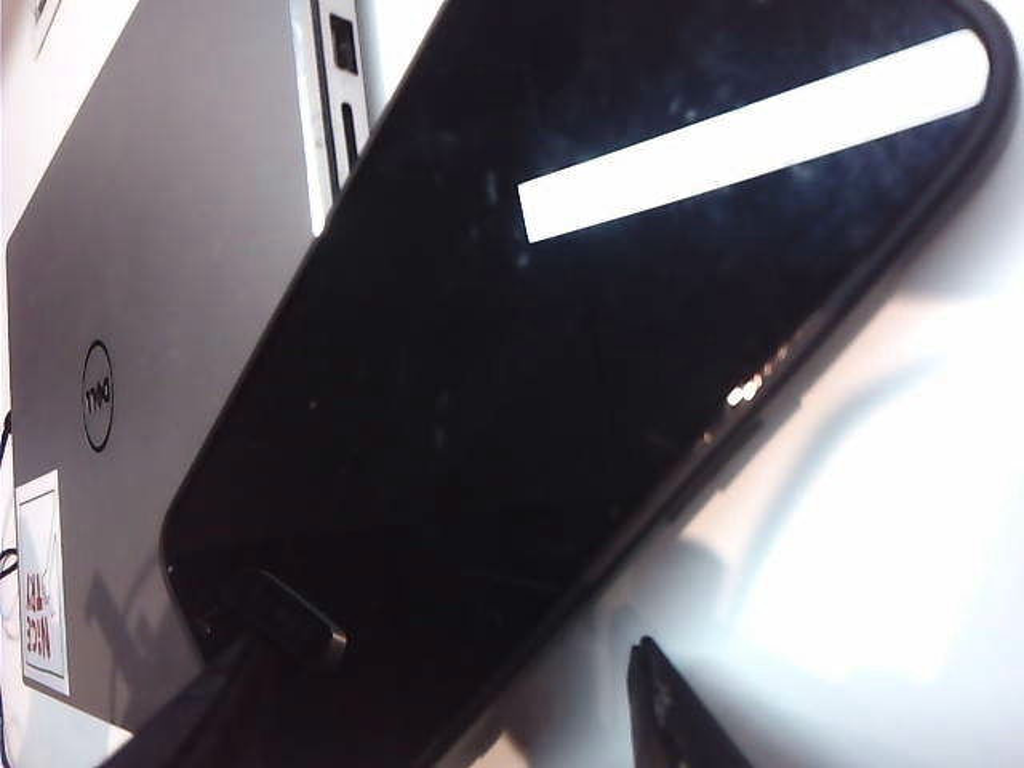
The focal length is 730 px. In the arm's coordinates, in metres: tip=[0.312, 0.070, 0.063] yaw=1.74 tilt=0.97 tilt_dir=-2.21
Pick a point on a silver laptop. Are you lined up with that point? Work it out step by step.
Silver laptop: pixel (162, 239)
Going straight down, the gripper lands at: (511, 649)
Error right in the picture: about -0.147 m
Error up in the picture: about 0.087 m
Picture right, in the arm's axes = (cos(yaw), sin(yaw)) = (cos(1.74), sin(1.74)) = (-0.168, 0.986)
Picture up, in the arm's axes = (-sin(yaw), cos(yaw)) = (-0.986, -0.168)
Move = error right * picture right + error up * picture up = -0.147 * (-0.168, 0.986) + 0.087 * (-0.986, -0.168) = (-0.061, -0.160) m
New position = tip + move = (0.312, 0.070) + (-0.061, -0.160) = (0.251, -0.090) m
Length of the move = sqrt((-0.061)^2 + (-0.160)^2) = 0.171 m
Lined up (within 0.02 m)? 0.171 >= 0.02, so no
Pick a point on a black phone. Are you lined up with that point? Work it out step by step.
Black phone: pixel (613, 208)
Going straight down, the gripper lands at: (511, 649)
Error right in the picture: about 0.019 m
Error up in the picture: about 0.060 m
Picture right, in the arm's axes = (cos(yaw), sin(yaw)) = (cos(1.74), sin(1.74)) = (-0.168, 0.986)
Picture up, in the arm's axes = (-sin(yaw), cos(yaw)) = (-0.986, -0.168)
Move = error right * picture right + error up * picture up = 0.019 * (-0.168, 0.986) + 0.060 * (-0.986, -0.168) = (-0.062, 0.009) m
New position = tip + move = (0.312, 0.070) + (-0.062, 0.009) = (0.250, 0.079) m
Length of the move = sqrt((-0.062)^2 + 0.009^2) = 0.063 m
Lined up (within 0.02 m)? 0.063 >= 0.02, so no
